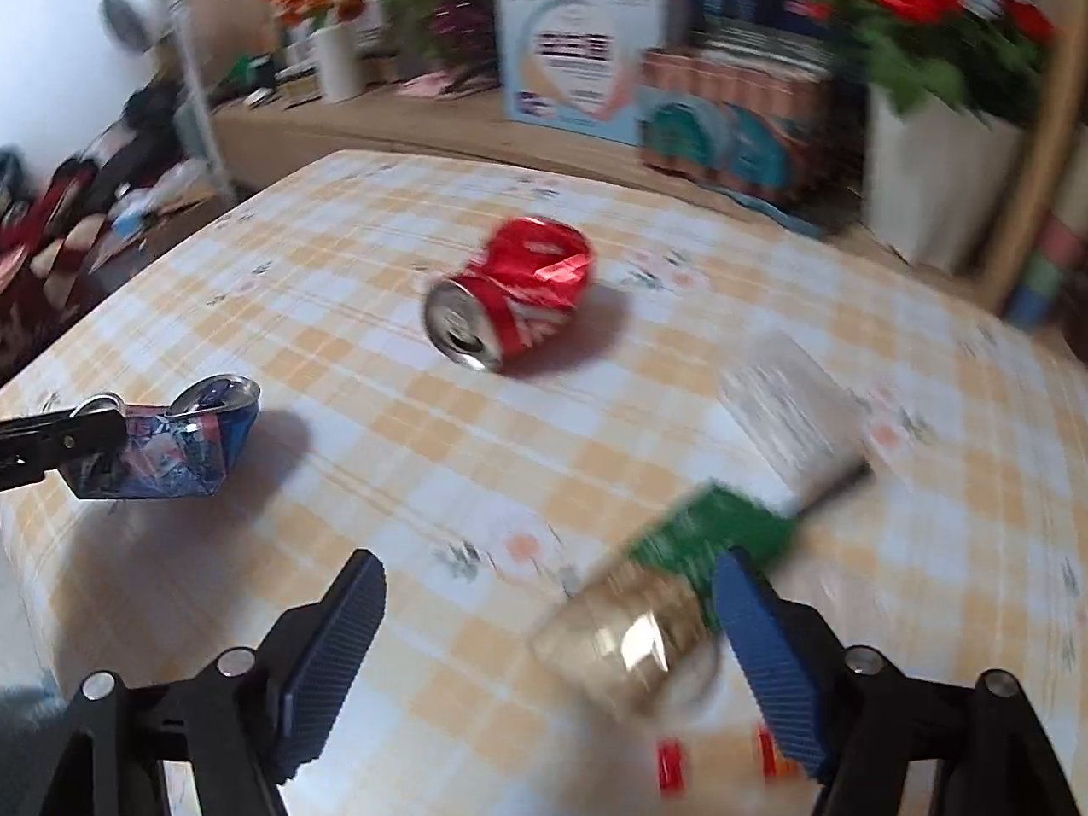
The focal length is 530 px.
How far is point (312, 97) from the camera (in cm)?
104.4
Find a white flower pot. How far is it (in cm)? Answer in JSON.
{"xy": [937, 169], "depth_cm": 35.2}
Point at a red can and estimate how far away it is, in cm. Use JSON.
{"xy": [515, 296], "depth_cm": 26.0}
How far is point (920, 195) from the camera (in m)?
0.386
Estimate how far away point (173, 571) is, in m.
0.206
